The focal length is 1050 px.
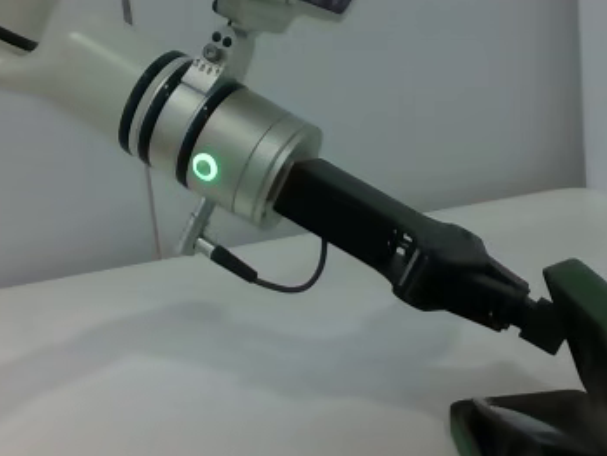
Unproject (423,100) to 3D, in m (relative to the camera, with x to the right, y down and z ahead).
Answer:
(0.104, -0.111, 0.909)

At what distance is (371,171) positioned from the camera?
91.3 cm

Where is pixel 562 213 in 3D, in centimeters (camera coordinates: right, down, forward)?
(22.0, -1.3, 89.9)

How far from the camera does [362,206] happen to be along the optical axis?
49.5 cm

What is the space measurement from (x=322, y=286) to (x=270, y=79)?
19.6 cm

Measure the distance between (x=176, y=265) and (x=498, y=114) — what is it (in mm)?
321

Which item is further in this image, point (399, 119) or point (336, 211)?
point (399, 119)

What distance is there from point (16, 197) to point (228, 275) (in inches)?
7.05

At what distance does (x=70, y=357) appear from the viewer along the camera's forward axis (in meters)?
0.663

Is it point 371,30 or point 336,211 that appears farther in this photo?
point 371,30

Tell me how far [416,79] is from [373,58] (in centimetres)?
4.6

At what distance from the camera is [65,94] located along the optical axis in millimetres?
516

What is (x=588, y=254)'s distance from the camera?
78.6 cm

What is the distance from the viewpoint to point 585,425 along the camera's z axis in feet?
1.641

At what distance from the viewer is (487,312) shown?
1.625ft

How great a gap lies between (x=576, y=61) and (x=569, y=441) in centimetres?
53.4

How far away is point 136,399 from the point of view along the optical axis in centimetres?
59.7

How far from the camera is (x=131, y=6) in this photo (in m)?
0.803

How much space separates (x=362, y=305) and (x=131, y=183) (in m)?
0.238

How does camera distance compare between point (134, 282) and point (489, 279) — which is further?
point (134, 282)

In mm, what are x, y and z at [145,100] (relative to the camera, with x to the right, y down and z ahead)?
(-77, -62, 506)
